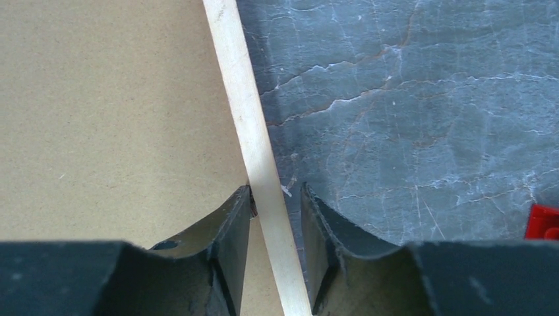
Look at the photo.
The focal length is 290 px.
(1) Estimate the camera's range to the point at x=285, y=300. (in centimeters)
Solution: Roughly 15.6 cm.
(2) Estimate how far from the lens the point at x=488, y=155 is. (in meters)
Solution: Roughly 0.168 m.
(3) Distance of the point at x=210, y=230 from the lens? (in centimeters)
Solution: Roughly 8.6 cm.
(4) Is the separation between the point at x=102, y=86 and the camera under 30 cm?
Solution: Yep.
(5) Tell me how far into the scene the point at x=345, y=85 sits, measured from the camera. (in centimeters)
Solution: Roughly 16.0 cm.
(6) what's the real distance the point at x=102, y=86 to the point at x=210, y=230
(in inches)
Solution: Roughly 4.6 in.
